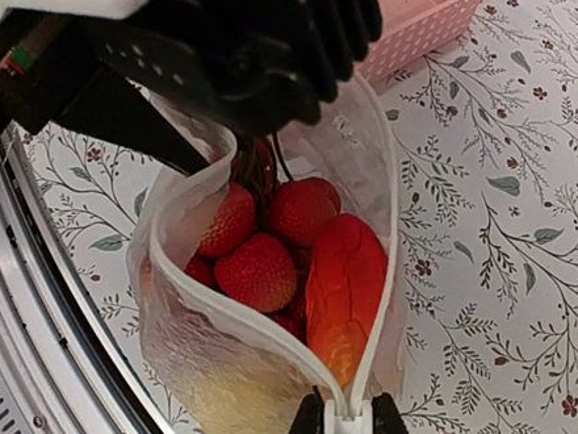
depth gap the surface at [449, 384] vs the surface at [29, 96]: 8.7 inches.
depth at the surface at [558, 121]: 15.5 inches.
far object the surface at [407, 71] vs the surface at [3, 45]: The surface at [407, 71].
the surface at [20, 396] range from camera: 12.9 inches.
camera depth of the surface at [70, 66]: 4.1 inches.
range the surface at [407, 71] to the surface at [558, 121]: 6.6 inches.
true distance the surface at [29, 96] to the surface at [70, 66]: 0.5 inches.
